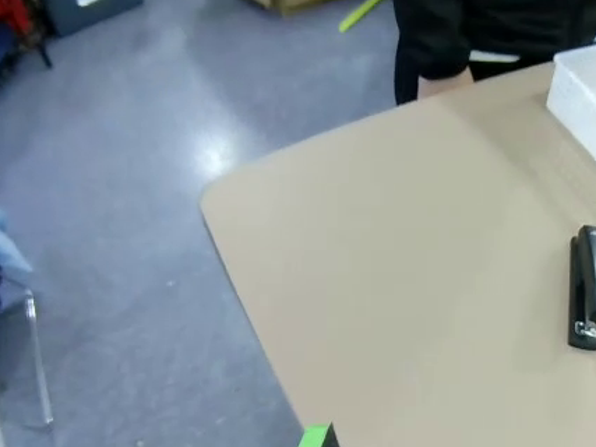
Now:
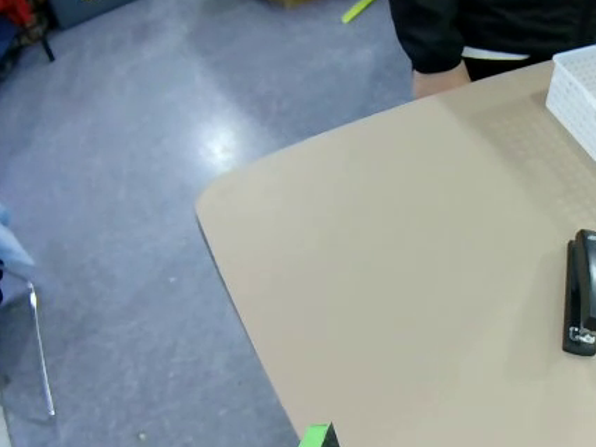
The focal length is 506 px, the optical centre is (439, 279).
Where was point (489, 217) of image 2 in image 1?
[492, 214]
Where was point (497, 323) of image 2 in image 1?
[502, 318]
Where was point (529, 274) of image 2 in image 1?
[533, 270]
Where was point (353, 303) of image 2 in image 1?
[359, 299]
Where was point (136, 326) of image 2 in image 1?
[133, 332]
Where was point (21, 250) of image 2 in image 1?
[20, 257]
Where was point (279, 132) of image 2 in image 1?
[277, 139]
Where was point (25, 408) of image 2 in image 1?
[22, 415]
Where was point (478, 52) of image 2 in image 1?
[477, 55]
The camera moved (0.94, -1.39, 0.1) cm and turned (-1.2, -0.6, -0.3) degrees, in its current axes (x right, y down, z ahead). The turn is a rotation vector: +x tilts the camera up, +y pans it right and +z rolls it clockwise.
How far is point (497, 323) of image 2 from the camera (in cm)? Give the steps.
In image 1: (502, 318)
Lens distortion: small
Corrected for the turn = (502, 318) rotated by (1.2, 0.6, 0.3) degrees = (507, 308)
Parallax in y = 308 - 323 = -15 px
Pixels from centre = 308 - 279 = 29 px
Depth = (focal length * move down - pixels from centre * move ahead) / parallax = (506 * (-1.39) - 29 * 0.1) / (-15) = (-703.34 - 2.9) / (-15) = -706.24 / (-15) = 47.1 cm
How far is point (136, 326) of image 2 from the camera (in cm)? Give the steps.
In image 1: (133, 332)
Lens distortion: too large to triangulate
Estimated depth ≈ 128.2 cm
